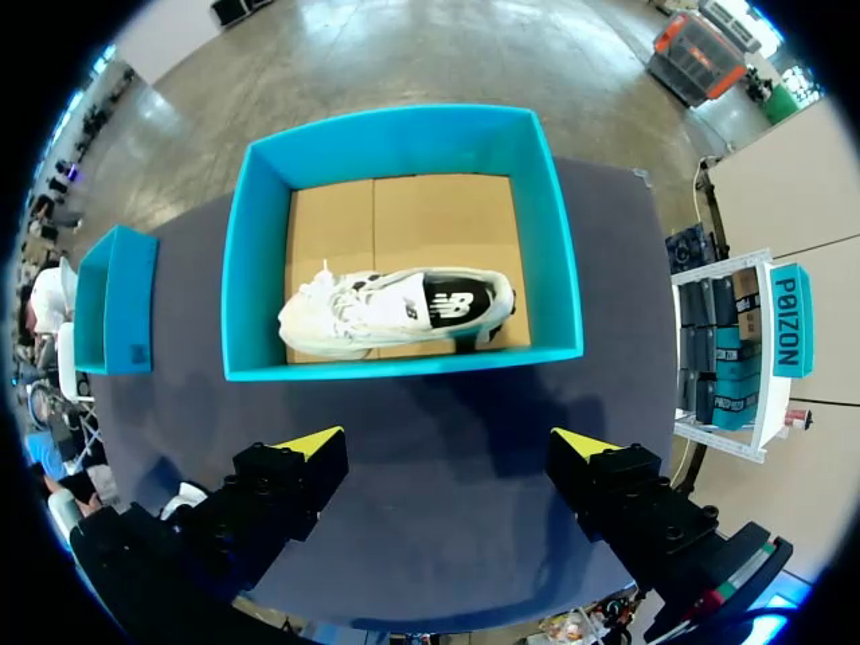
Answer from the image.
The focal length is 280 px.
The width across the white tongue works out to 44 millimeters.
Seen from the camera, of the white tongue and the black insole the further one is the black insole.
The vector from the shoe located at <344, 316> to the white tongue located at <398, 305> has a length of 64 millimeters.
